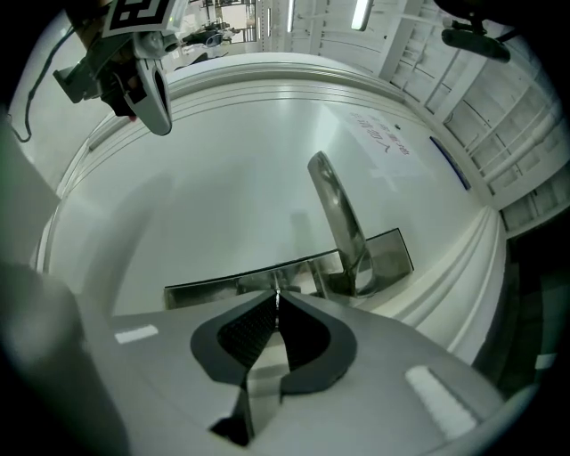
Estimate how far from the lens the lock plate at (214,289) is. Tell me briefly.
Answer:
It's roughly 5.2 in from the lens.
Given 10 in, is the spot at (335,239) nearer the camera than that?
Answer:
Yes.
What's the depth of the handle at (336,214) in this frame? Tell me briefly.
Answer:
The camera is 4.2 in from the handle at (336,214).
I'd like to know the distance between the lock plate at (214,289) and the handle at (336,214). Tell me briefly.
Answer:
Roughly 5.9 in in a straight line.
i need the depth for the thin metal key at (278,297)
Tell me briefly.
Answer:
I'd estimate 3.9 in.
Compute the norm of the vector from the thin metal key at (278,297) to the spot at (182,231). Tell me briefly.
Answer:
Estimated: 6.1 in.
